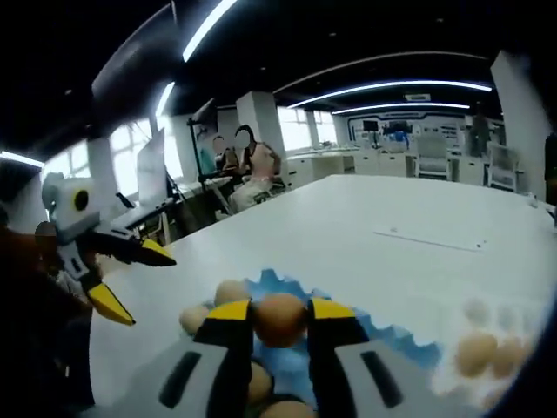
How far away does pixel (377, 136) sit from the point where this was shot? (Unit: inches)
about 186.3 inches
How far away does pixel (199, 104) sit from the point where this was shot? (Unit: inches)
about 145.2 inches
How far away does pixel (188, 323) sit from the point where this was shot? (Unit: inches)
about 5.8 inches
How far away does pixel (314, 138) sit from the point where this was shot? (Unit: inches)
about 218.3 inches
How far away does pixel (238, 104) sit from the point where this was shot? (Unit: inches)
about 156.7 inches
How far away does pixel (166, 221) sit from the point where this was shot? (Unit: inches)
about 64.3 inches
